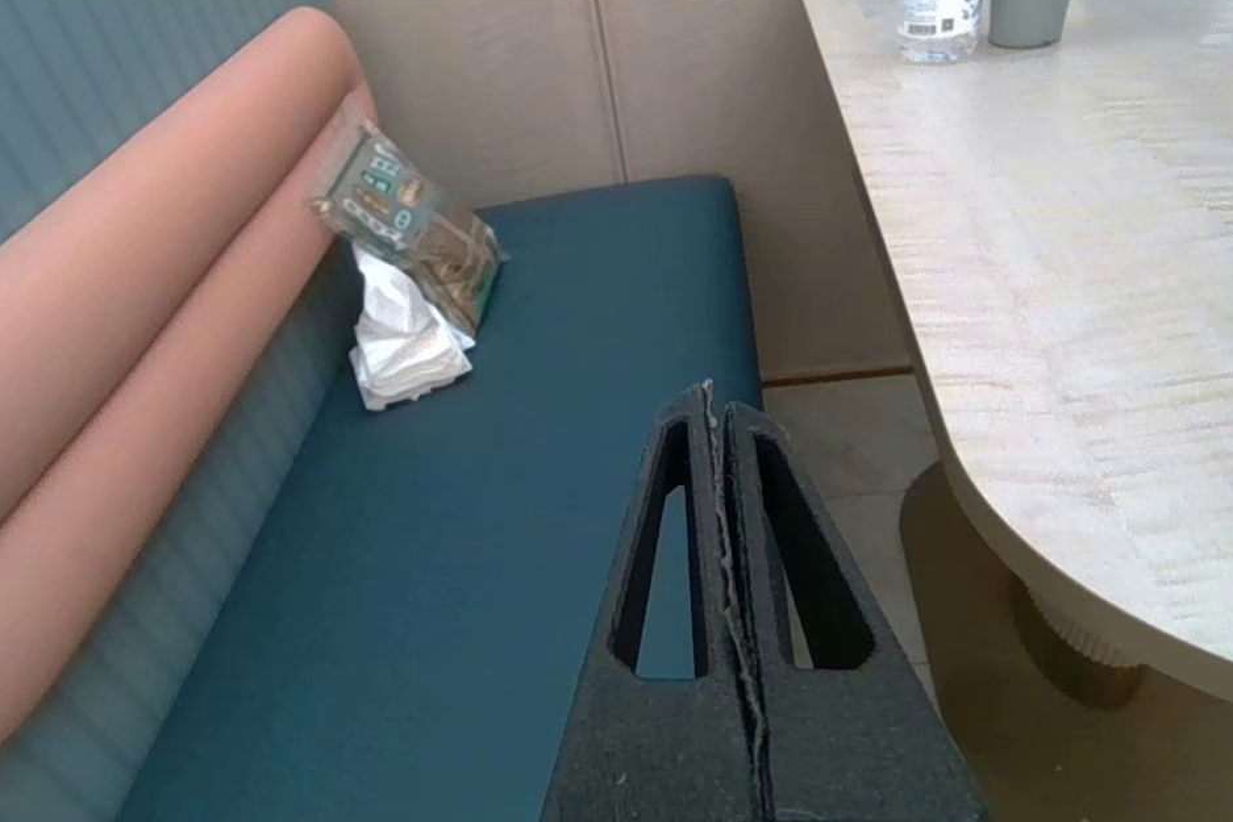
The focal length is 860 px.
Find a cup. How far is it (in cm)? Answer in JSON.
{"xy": [1025, 26], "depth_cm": 74.6}
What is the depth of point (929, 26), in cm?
74.0
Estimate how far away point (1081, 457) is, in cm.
36.6
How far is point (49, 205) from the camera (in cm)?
63.2
